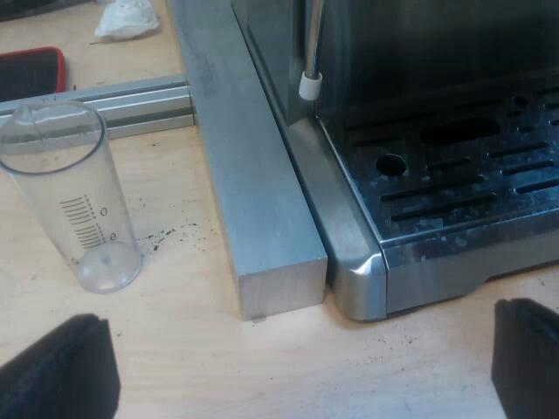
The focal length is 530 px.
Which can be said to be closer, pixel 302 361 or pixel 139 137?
pixel 302 361

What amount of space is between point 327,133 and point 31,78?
25.9cm

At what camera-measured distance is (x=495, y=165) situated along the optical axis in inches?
12.65

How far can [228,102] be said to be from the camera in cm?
36.9

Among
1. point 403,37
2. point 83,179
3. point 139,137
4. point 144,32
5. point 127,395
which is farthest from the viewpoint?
point 144,32

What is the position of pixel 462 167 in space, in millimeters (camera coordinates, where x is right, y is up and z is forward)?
(106, 33, 320)

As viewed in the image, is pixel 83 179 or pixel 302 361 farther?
pixel 302 361

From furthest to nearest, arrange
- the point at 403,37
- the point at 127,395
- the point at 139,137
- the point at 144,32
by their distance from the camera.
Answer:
the point at 144,32, the point at 139,137, the point at 403,37, the point at 127,395

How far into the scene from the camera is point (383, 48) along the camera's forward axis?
0.327m

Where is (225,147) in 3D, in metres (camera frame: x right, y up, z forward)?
(-0.039, 0.049, 0.341)

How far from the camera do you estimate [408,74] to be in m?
0.347

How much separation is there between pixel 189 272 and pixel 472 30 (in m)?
0.235

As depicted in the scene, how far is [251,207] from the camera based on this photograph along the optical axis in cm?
30.9

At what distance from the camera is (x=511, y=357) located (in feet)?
0.357

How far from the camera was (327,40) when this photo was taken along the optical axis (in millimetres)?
312

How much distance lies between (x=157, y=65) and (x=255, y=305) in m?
0.267

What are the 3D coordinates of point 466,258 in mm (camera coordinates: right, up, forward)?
(99, -20, 292)

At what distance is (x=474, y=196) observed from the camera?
0.306 metres

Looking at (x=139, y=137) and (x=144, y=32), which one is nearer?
(x=139, y=137)

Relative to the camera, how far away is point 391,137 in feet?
1.104

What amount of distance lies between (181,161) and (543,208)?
9.67 inches

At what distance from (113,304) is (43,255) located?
6.3cm

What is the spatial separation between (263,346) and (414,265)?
0.318 feet
